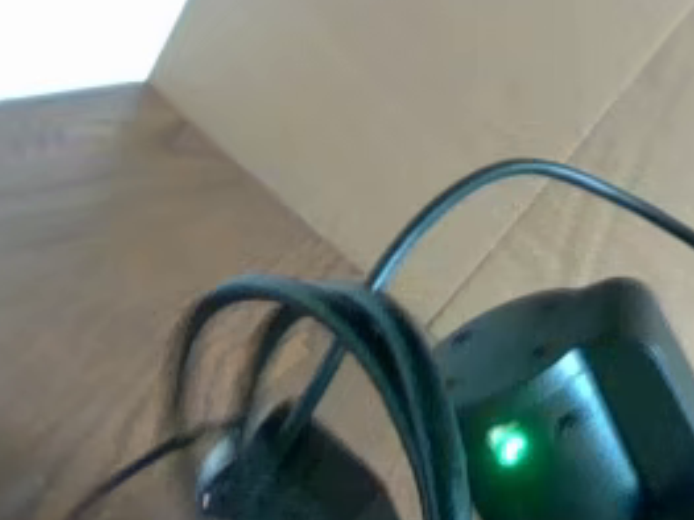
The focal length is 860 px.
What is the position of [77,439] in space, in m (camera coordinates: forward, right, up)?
(0.567, -0.169, -0.115)

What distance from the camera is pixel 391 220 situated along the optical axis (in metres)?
0.909

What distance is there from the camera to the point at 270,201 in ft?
3.088

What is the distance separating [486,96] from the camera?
0.828 metres

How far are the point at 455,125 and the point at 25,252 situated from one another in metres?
0.408

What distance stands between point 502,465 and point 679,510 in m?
0.044

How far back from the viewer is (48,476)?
0.535 metres

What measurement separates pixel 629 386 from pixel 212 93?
2.696ft

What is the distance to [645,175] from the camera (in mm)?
782

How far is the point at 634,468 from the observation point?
194mm

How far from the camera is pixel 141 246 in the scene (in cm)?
75.7

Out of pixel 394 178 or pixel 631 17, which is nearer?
pixel 631 17

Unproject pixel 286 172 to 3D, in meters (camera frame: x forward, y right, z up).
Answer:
(0.947, -0.062, 0.093)

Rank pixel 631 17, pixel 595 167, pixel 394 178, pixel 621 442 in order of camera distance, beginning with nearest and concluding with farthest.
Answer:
pixel 621 442 → pixel 631 17 → pixel 595 167 → pixel 394 178

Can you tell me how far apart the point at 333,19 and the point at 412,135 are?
0.455 ft

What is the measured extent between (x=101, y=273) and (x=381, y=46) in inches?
13.94

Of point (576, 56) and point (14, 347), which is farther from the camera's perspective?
point (576, 56)

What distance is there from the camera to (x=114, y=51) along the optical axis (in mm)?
901

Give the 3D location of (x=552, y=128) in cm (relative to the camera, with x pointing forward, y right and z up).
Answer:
(80.8, 19.8, 12.6)

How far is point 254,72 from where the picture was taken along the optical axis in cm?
93.0

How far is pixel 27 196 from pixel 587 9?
1.654 ft

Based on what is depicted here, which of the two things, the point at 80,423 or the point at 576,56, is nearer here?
the point at 80,423

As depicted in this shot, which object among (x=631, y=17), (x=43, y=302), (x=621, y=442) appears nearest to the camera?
(x=621, y=442)
